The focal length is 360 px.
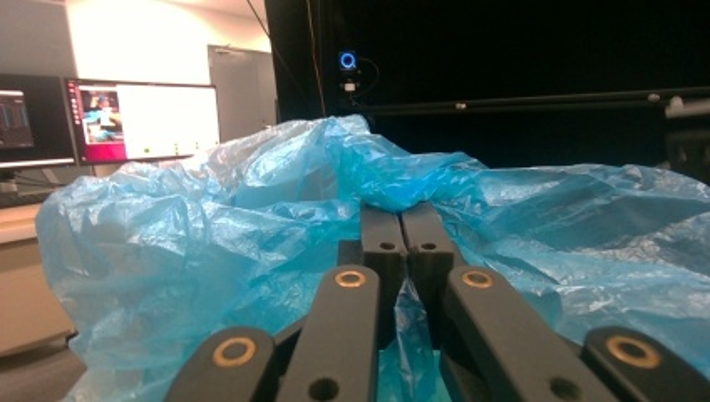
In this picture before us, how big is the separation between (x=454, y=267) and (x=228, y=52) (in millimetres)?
4867

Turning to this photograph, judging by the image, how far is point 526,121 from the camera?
3.641 ft

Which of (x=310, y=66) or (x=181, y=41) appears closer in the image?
(x=310, y=66)

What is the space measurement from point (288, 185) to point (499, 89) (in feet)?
3.848

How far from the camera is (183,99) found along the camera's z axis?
5.611 feet

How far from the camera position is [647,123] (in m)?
0.892

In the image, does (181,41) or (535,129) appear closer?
(535,129)

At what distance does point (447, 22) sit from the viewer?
50.10 inches

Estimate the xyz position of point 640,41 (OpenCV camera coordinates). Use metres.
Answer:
(0.699, -0.389, 0.879)

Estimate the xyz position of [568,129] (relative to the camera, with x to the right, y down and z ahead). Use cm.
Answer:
(61.4, -20.2, 103.3)

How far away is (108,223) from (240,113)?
4.713 m

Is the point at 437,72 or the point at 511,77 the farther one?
the point at 437,72

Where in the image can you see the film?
(402,196)

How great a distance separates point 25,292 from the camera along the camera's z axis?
115.0 cm

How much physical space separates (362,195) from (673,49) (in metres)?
1.080

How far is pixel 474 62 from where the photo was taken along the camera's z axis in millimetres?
1221

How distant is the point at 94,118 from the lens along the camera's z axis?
151.0 centimetres

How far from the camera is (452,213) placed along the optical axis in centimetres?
13.6
